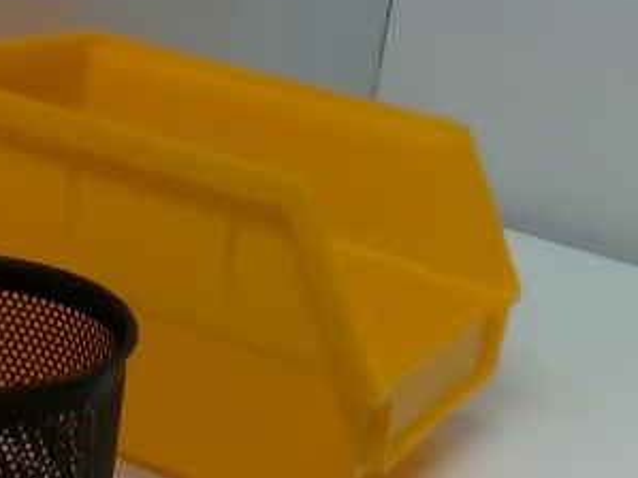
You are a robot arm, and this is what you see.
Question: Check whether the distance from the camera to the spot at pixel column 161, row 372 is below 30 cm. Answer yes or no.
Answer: no

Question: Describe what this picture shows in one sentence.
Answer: A large yellow-orange bin sits on a white surface, with part of a black mesh container in front of it at the lower left.

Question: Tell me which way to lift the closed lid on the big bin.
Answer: The big bin has no lid to lift, as its top is open.

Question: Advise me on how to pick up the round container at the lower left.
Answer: Grip it gently by its rim or around its sides, and keep it upright in case something is inside.

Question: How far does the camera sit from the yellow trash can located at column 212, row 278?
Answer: 41.6 cm

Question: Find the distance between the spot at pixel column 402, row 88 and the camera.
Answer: 86.6 cm

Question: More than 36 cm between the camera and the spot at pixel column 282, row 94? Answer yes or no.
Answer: yes

